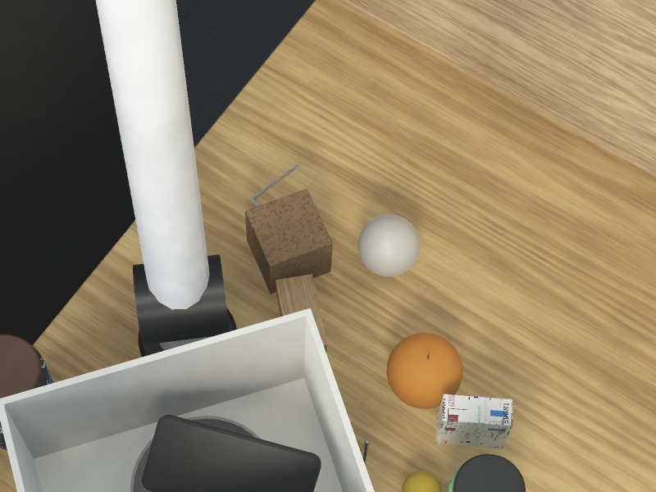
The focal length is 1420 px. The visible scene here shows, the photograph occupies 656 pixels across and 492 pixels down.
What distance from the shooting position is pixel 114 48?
108.0 cm

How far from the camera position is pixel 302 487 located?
4.468 ft

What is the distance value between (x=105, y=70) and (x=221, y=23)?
60.4 centimetres

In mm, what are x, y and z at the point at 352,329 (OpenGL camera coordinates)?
(26, -88, -1511)

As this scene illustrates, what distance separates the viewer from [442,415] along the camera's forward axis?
4.581 ft

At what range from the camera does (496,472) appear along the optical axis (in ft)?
4.250

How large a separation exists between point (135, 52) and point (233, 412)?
50.4cm

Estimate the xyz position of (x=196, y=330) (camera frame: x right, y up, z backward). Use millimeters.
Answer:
(-126, -81, -1360)

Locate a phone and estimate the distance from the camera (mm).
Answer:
(223, 461), 1354 mm

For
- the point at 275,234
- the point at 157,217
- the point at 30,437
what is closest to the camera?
the point at 157,217

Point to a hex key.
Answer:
(271, 184)

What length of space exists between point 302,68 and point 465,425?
1.594 ft

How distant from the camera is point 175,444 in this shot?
1.349m

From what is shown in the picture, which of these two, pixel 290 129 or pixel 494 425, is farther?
pixel 290 129

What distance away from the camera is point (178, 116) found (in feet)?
3.772

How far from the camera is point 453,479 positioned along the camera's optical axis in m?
1.311

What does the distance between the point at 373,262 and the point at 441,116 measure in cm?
22.7

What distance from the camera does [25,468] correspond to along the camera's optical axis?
132.3 cm
